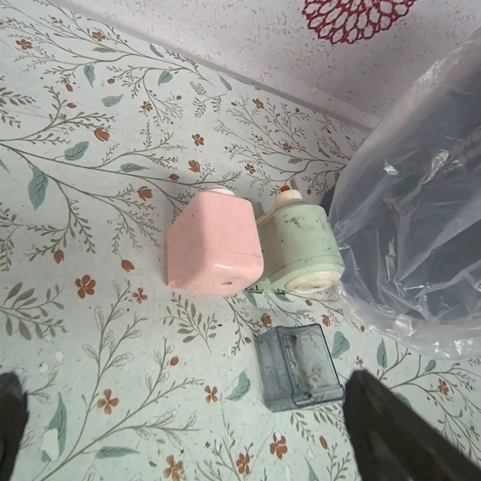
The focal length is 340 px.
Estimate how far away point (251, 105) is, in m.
0.477
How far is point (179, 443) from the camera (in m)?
0.243
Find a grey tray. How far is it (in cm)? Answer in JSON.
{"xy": [295, 367], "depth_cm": 30.3}
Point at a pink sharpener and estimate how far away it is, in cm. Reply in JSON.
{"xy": [215, 243], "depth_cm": 24.2}
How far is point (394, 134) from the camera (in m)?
0.298
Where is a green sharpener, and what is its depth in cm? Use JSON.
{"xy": [302, 237], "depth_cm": 27.9}
